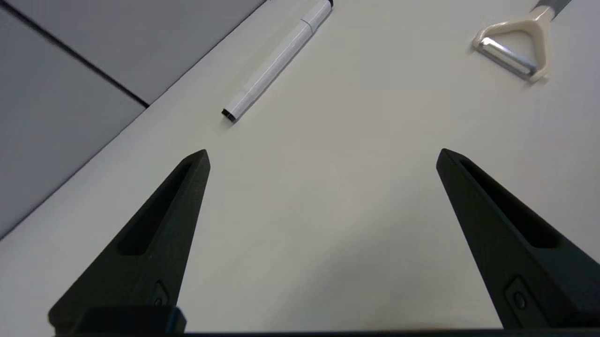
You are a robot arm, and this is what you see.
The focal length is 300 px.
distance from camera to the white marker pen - 11.0 inches
